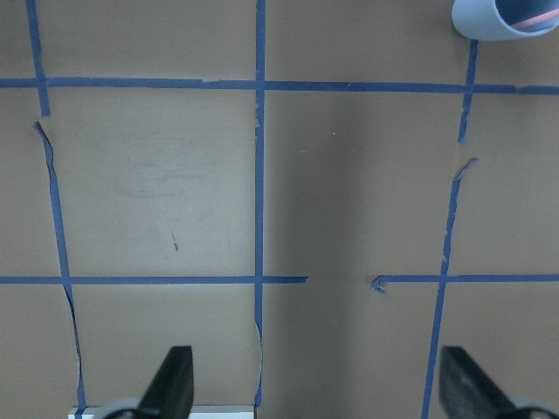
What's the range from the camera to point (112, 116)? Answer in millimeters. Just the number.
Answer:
456
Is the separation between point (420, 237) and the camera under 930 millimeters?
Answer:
yes
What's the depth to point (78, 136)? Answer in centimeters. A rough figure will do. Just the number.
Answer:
46
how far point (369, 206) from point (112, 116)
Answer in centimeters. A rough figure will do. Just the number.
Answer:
32
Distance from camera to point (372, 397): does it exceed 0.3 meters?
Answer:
yes
